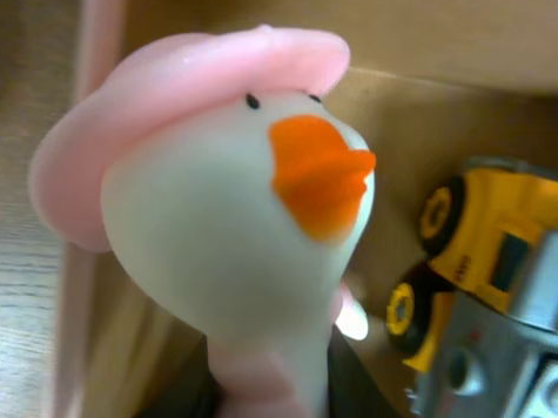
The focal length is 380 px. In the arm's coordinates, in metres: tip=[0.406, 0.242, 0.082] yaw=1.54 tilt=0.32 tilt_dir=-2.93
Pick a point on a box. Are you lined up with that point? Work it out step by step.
Box: at (497, 75)
Spot straight below the gripper: (260, 345)
Offset right in the picture ≈ 0.095 m
Offset up in the picture ≈ 0.084 m
Picture right, in the arm's axes = (cos(yaw), sin(yaw)) = (cos(1.54), sin(1.54)) = (0.031, 1.000)
Picture up, in the arm's axes = (-sin(yaw), cos(yaw)) = (-1.000, 0.031)
Move = offset right × picture right + offset up × picture up = 0.095 × (0.031, 1.000) + 0.084 × (-1.000, 0.031) = (-0.081, 0.098) m
New position = tip + move = (0.406, 0.242) + (-0.081, 0.098) = (0.325, 0.340) m
Distance to move = √((-0.081)² + 0.098²) = 0.127 m
Lined up (within 0.02 m)? 0.127 ≥ 0.02, so no
